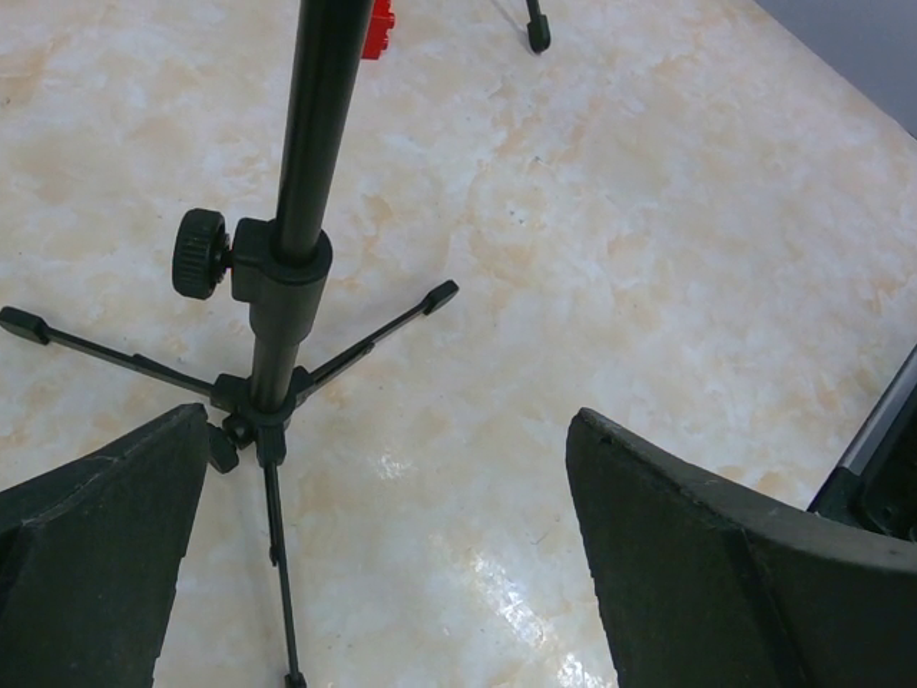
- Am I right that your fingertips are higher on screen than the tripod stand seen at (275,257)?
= No
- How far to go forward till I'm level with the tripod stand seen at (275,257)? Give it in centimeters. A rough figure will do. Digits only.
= 3
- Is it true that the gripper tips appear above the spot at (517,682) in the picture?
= Yes
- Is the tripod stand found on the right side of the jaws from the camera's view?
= No
